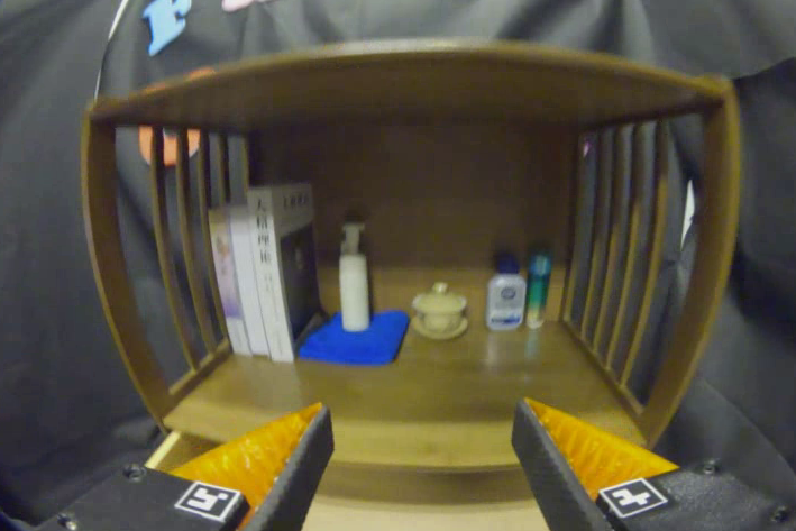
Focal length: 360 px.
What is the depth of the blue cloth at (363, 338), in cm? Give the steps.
Real size ≈ 13.7 cm
Opposite edges: (308, 338), (402, 338)
Size in pixels = 402 - 308 = 94 px
Distance from the camera = focal length × real size / size in pixels = 360 × 13.7 / 94 = 52.5 cm
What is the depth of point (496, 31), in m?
0.713
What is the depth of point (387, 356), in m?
0.471
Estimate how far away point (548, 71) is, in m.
0.237
